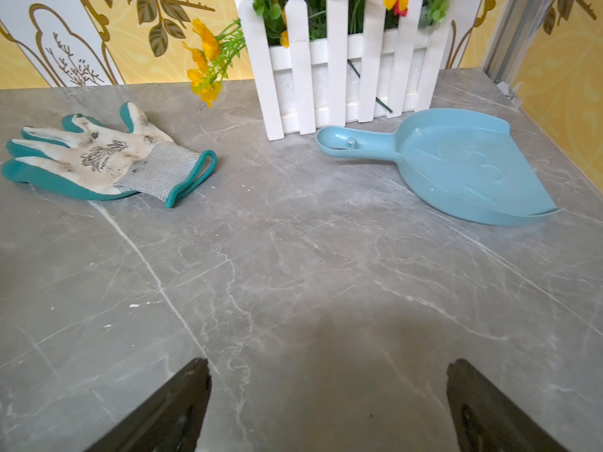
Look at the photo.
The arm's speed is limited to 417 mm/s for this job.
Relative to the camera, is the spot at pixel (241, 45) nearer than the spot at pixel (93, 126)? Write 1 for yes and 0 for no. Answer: 1
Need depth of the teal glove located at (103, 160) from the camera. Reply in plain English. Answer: The camera is 0.272 m from the teal glove located at (103, 160).
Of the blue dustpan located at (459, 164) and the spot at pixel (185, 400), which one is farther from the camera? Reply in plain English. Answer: My answer is the blue dustpan located at (459, 164).
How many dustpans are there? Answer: There is one dustpan.
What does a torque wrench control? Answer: It controls how much turning force is applied to a fastener.
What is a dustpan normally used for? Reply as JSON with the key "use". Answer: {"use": "collecting swept-up dust and debris"}
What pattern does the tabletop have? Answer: It has a marble-like pattern of pale veins.
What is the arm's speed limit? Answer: The arm's speed limit is 417 mm/s.
